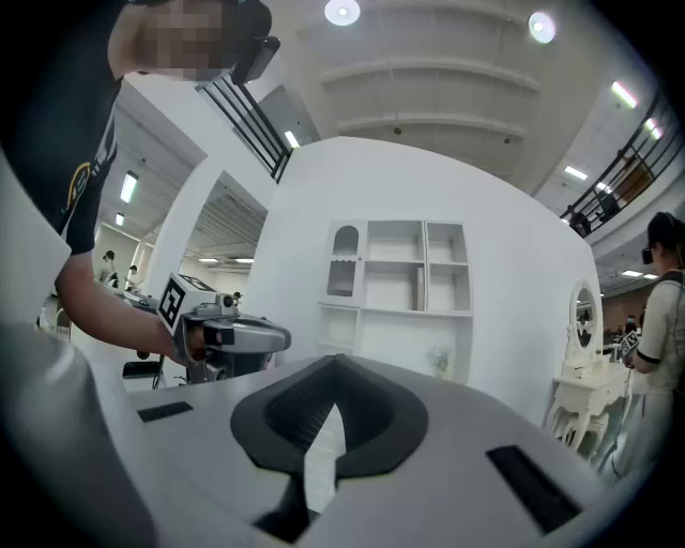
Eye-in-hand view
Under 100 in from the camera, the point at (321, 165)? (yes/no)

Yes

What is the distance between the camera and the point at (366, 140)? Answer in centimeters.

The camera is separated from the point at (366, 140) by 177.4 cm.

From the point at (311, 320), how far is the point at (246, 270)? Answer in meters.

The 3D distance between the point at (311, 320) and the point at (246, 270) comes to 3.740 m.

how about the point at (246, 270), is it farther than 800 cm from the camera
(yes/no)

No

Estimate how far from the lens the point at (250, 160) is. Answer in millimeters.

From the viewpoint of this photo, the point at (250, 160) is 1463 mm away.

